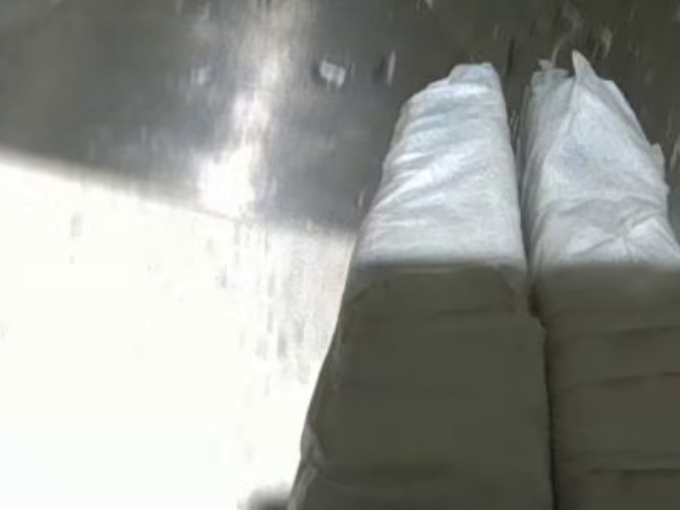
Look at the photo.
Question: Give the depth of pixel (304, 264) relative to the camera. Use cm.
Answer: 28.2 cm.

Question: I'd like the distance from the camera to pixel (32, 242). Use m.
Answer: 0.278 m.

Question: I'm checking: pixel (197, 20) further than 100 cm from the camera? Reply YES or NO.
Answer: NO.

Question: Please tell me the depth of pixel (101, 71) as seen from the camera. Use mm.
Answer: 539 mm.

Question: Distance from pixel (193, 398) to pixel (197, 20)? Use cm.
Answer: 32.4 cm.

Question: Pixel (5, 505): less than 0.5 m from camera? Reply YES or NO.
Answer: YES.

